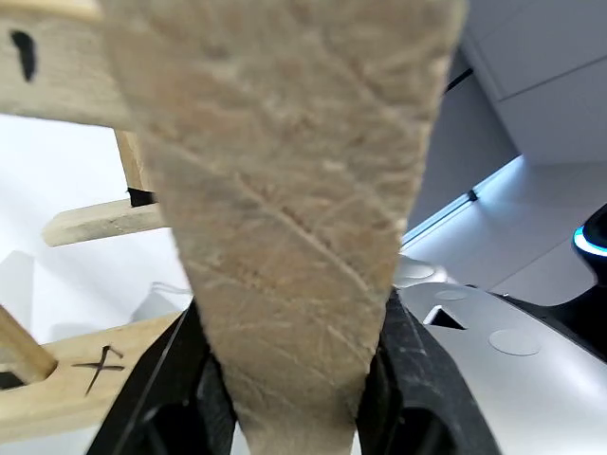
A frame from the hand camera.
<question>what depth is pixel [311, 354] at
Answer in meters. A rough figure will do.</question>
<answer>0.06 meters</answer>
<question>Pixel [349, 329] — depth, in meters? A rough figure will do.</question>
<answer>0.05 meters</answer>
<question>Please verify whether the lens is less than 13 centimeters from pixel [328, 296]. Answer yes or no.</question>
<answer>yes</answer>
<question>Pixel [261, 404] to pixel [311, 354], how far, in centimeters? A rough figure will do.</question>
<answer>2 centimeters</answer>
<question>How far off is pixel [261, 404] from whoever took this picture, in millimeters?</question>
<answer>64 millimeters</answer>
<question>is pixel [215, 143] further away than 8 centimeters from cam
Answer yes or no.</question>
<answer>no</answer>
